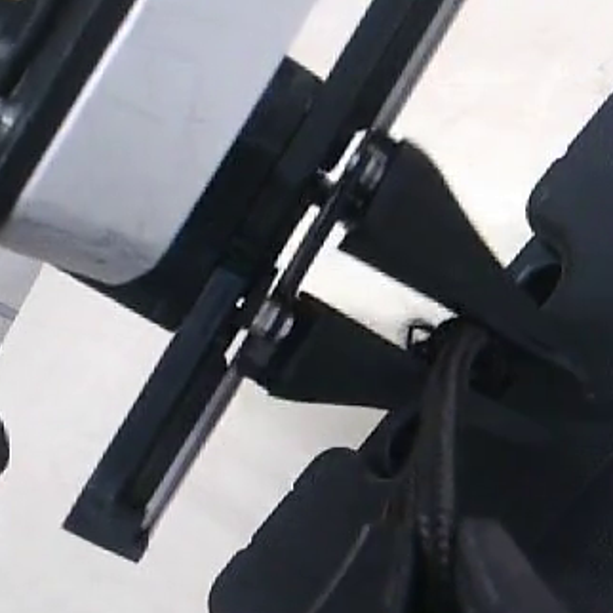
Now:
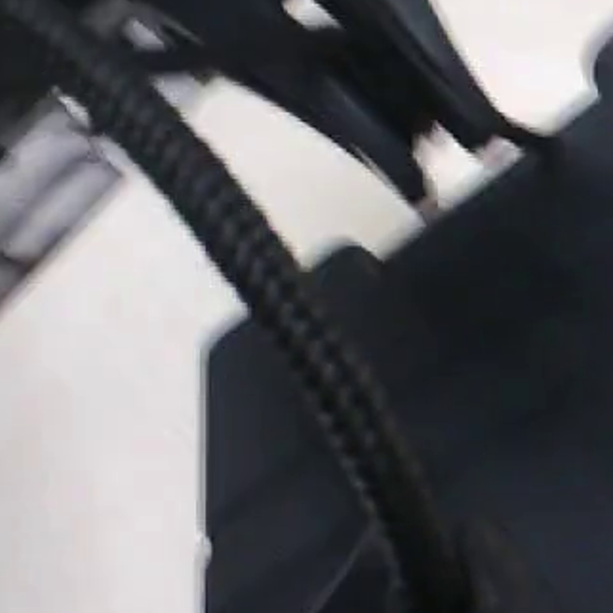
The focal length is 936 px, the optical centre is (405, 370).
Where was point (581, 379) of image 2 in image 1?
out of view
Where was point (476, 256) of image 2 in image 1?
[491, 443]
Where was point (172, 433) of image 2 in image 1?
out of view
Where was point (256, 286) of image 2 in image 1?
moved
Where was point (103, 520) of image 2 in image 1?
out of view
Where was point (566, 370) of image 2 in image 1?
out of view
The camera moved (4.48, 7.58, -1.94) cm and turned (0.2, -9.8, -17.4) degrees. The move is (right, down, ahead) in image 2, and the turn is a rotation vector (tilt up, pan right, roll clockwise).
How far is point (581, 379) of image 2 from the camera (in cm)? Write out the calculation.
Match in image 1: out of view, so can't triangulate
Estimated depth ≈ 24.4 cm
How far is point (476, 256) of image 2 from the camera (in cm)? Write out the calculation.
Match in image 1: (491, 443)
Lens distortion: small
Corrected for the turn = (491, 443) rotated by (-0.2, 9.8, 17.4) degrees = (627, 496)
Shift in y = 496 - 256 = 240 px
Pixels from centre = 496 - 370 = 126 px
Depth = (focal length * move down - pixels from centre * move ahead) / shift = (936 * 7.58 - 126 * (-1.94)) / 240 = (7094.88 - (-244.44)) / 240 = 7339.32 / 240 = 30.6 cm
